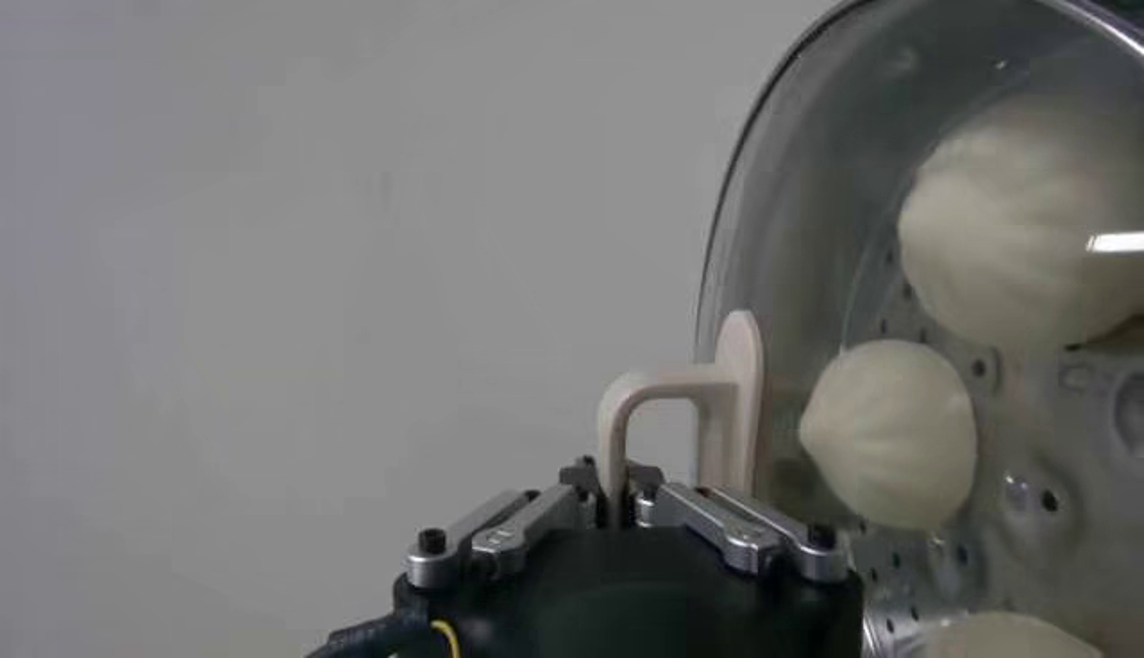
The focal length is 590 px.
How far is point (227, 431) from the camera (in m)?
0.541
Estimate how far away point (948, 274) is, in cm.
18.5
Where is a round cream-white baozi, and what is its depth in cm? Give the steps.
Pixel: (887, 430)
Edges: (887, 340), (887, 524)
Apparent size = 524 - 340 = 184 px
Physical size ~ 7.8 cm
Distance from the camera = focal length * physical size / apparent size = 590 * 7.8 / 184 = 25.0 cm
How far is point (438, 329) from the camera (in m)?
0.535
